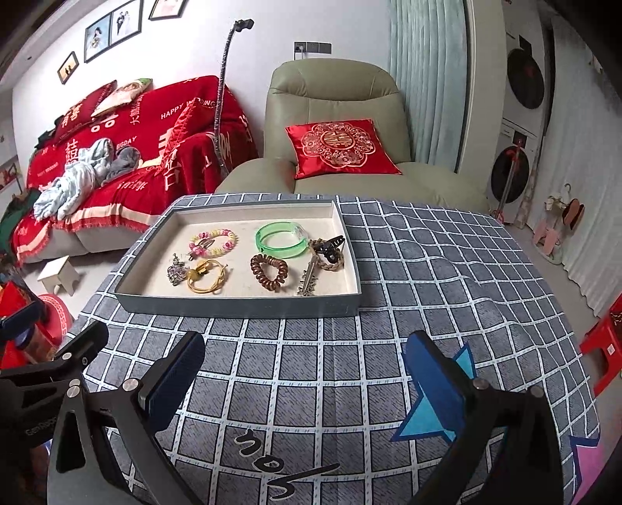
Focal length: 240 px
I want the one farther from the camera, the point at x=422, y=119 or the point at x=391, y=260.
point at x=422, y=119
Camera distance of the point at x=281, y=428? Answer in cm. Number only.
16.1
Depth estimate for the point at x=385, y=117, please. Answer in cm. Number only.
104.1
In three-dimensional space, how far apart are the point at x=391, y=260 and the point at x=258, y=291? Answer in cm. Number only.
18.6
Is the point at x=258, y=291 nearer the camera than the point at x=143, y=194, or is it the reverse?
point at x=258, y=291
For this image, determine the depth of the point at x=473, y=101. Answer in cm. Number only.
73.3
